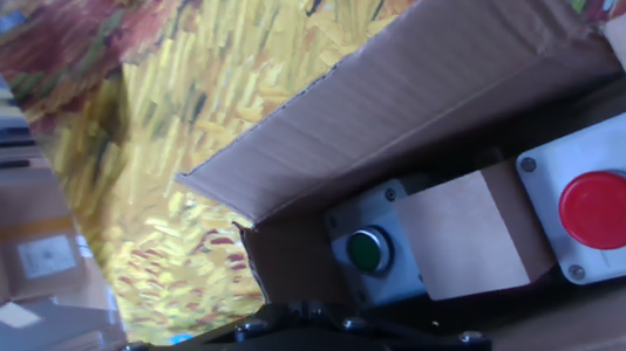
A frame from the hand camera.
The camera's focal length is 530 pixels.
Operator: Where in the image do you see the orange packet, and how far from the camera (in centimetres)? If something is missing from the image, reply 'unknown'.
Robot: unknown
Operator: Distance of the green button from camera < 60 centimeters? If something is missing from the image, reply 'unknown'.
Robot: Yes
Operator: Could you estimate how much farther the spot at pixel [514, 110] is from the camera than the spot at pixel [521, 74]? Measure in centimetres.
Robot: The spot at pixel [514, 110] is more remote from the camera than the spot at pixel [521, 74] by 7.1 centimeters.
